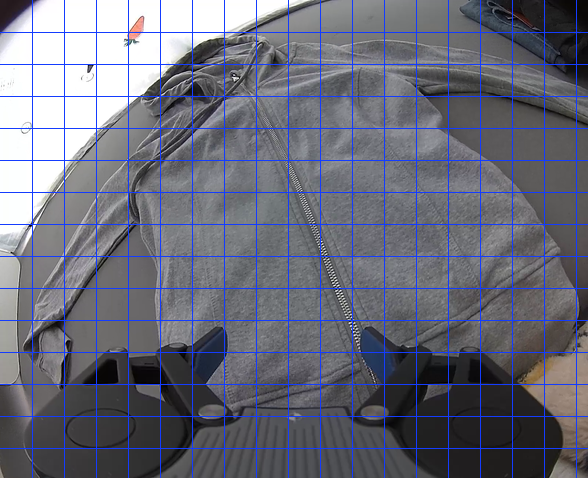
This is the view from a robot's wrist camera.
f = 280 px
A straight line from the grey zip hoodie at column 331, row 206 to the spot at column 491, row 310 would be 0.158 meters long.
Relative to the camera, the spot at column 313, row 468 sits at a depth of 0.043 meters.
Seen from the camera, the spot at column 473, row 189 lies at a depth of 0.184 meters.
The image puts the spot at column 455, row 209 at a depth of 0.189 meters.
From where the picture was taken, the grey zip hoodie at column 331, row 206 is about 0.234 meters away.
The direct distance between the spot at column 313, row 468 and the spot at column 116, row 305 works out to 0.337 meters.
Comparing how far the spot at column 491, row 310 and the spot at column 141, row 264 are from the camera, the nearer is the spot at column 491, row 310.
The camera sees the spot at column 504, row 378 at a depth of 0.065 meters.
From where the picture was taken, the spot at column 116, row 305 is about 0.293 meters away.
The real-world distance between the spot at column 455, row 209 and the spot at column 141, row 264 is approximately 0.335 meters.
